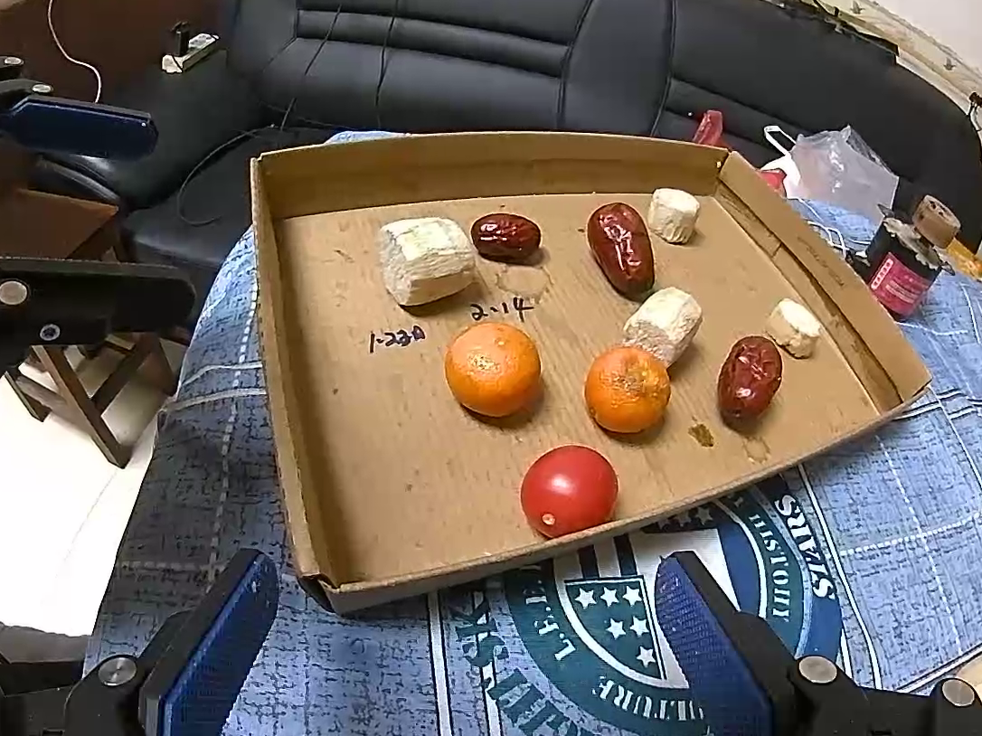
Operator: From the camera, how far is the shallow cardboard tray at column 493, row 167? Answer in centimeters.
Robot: 28.1 cm
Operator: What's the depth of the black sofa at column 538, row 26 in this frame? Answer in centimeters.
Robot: 90.6 cm
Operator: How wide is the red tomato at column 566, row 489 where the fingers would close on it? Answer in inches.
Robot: 1.2 in
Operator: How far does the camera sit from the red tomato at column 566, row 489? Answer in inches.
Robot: 6.5 in
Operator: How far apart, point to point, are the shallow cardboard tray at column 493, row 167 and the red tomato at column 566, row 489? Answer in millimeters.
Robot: 193 mm
